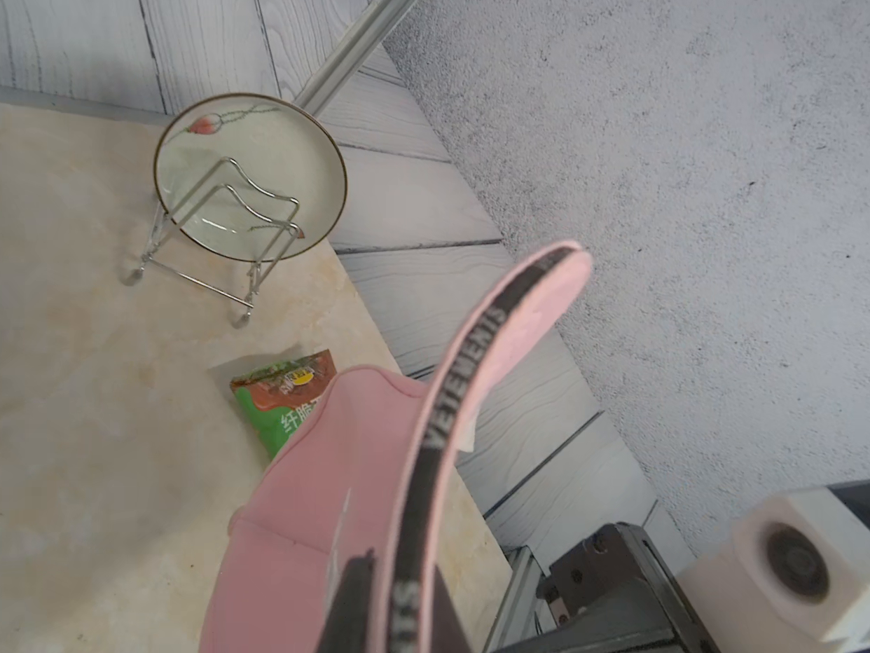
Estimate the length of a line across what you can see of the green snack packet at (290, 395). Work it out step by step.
Actual size: about 10.5 cm
Endpoints: (248, 421), (335, 369)
Size in the image = sqrt((335 - 248)^2 + (421 - 369)^2) = 101 px
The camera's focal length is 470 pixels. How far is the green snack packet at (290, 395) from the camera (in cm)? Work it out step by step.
Depth = focal length * actual size / size in the image = 470 * 10.5 / 101 = 48.9 cm
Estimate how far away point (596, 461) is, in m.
0.63
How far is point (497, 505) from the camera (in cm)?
69.6
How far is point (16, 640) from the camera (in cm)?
27.3
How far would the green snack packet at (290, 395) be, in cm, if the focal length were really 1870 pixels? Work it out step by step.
Depth = focal length * actual size / size in the image = 1870 * 10.5 / 101 = 194.4 cm
